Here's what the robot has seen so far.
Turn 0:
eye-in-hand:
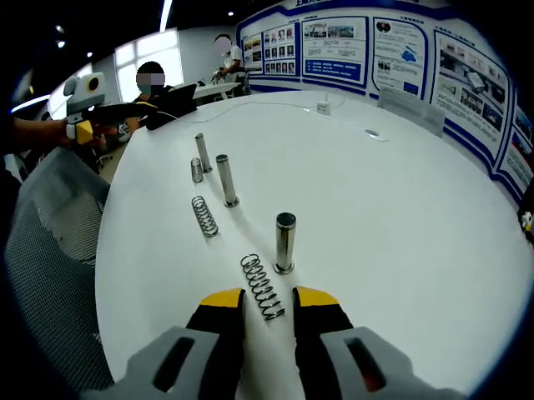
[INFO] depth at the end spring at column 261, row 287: 0.124 meters.
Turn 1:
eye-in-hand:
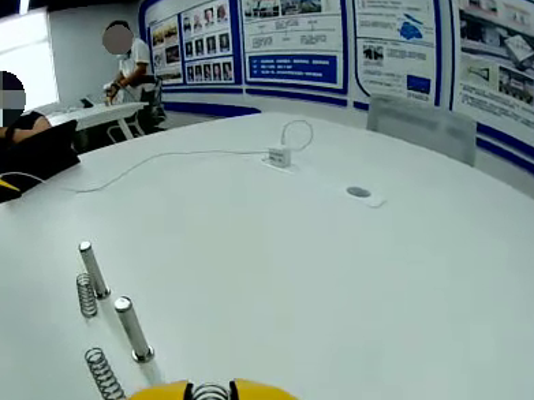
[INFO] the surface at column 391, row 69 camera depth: 1.823 meters.
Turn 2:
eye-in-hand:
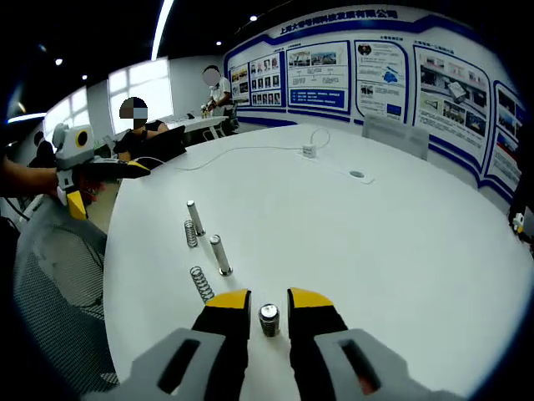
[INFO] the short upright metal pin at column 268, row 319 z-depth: 0.105 meters.
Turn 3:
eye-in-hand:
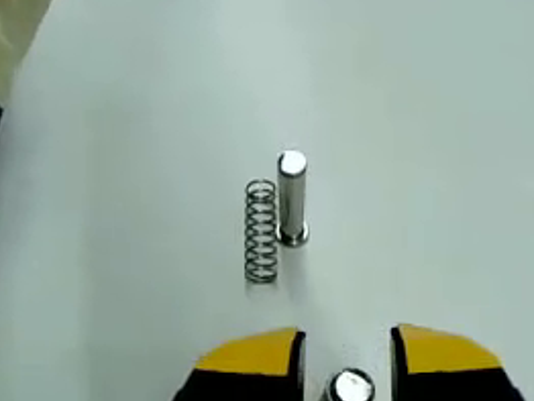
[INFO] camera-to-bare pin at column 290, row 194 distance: 0.182 meters.
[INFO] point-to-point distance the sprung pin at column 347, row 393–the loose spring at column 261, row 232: 0.107 meters.
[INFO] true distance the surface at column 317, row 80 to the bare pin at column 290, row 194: 0.130 meters.
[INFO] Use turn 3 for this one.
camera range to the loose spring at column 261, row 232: 0.216 meters.
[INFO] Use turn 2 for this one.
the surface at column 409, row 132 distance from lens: 0.690 meters.
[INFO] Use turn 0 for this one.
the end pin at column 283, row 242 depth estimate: 0.103 meters.
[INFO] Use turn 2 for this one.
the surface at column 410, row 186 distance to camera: 0.379 meters.
